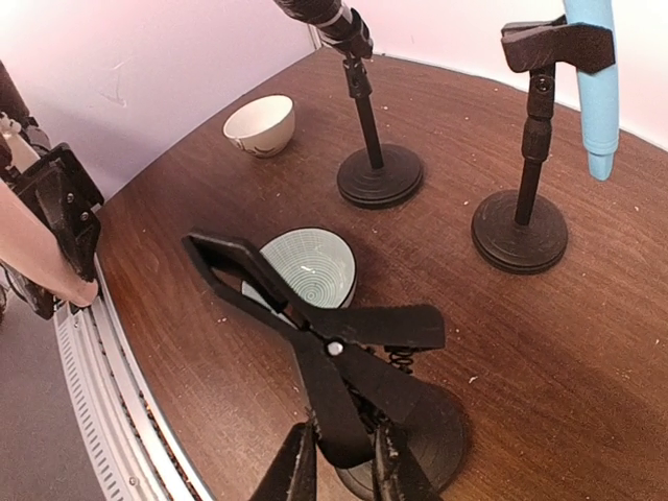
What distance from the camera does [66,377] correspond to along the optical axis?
381mm

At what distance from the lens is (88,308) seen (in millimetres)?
458

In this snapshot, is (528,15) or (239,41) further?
(239,41)

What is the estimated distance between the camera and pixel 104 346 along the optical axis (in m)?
0.40

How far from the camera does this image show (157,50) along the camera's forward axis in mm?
604

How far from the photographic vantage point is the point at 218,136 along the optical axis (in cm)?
64.6

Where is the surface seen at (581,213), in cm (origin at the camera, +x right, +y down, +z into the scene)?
(28.2, -4.0, 34.4)

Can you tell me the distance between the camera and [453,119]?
498mm

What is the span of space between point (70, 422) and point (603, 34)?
0.66 m

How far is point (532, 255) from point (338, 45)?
27.6 cm

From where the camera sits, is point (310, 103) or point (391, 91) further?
point (310, 103)

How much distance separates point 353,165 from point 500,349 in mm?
290

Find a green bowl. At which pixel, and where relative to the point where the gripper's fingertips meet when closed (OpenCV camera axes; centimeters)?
(308, 268), offset (-3.3, -3.4, 26.5)

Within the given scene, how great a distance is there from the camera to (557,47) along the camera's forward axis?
17.9cm

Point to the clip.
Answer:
[312, 313]

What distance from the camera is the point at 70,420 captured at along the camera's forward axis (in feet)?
1.10

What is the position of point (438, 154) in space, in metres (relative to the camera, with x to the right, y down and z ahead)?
(0.135, -0.126, 0.456)

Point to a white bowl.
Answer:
[261, 123]

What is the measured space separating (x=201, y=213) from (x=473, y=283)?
0.39 m

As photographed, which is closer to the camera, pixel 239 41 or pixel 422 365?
pixel 422 365
